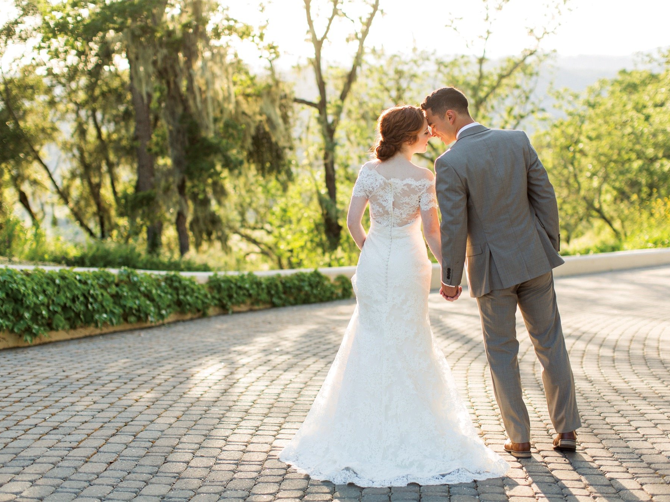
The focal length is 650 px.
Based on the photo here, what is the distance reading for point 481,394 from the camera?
499 centimetres

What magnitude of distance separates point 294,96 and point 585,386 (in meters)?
15.2

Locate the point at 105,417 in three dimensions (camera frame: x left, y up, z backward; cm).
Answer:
(155, -112, -440)

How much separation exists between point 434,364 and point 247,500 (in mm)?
1249

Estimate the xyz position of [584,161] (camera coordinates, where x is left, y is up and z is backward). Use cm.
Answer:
(-1190, 428, -3086)

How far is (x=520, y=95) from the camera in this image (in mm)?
24824

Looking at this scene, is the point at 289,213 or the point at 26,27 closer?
the point at 26,27

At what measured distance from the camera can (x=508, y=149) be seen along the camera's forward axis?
347 cm

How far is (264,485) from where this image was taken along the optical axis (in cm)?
318

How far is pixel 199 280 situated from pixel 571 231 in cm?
2801

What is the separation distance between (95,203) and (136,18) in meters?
9.04

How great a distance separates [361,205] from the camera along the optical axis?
378 cm

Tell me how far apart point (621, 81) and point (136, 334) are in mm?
32002

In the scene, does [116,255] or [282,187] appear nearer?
[116,255]

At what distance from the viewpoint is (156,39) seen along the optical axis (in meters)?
14.6

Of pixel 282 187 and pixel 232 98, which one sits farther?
pixel 282 187

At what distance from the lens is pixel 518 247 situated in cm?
347

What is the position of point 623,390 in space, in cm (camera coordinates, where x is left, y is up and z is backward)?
(-222, -107, -497)

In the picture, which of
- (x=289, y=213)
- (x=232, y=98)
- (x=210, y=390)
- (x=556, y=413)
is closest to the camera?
(x=556, y=413)

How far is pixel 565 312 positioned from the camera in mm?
9639

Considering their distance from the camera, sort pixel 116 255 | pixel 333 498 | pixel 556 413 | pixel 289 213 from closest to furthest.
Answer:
1. pixel 333 498
2. pixel 556 413
3. pixel 116 255
4. pixel 289 213

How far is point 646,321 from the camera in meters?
8.41

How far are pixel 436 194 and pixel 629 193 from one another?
28.3 meters
